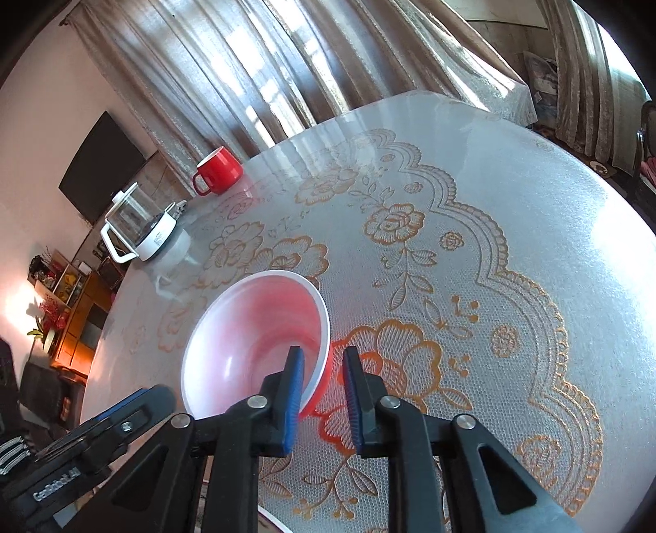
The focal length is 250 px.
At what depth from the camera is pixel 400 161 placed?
0.286 metres

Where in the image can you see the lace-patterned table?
(492, 246)

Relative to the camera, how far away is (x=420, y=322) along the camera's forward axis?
16.1 centimetres

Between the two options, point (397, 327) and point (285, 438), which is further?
point (397, 327)

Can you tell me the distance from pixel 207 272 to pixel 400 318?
0.899 ft

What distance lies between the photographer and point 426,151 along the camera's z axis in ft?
0.913

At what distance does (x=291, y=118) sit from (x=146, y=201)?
124.6cm

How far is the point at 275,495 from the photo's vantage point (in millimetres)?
126

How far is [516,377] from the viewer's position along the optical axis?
10.9 centimetres

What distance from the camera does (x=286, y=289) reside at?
16.7 cm

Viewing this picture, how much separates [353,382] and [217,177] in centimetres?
54.3

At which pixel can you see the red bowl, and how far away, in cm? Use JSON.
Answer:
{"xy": [253, 344], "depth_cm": 19.0}

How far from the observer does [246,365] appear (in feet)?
0.609

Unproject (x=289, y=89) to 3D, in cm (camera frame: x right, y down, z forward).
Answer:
(-20.2, -120.4, 119.2)

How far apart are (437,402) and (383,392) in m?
0.067

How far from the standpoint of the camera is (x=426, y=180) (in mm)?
244

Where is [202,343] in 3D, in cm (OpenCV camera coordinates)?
(-9.0, 4.3, 17.1)

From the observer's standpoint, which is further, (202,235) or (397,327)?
(202,235)

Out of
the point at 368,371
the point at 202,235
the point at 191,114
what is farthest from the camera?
the point at 191,114
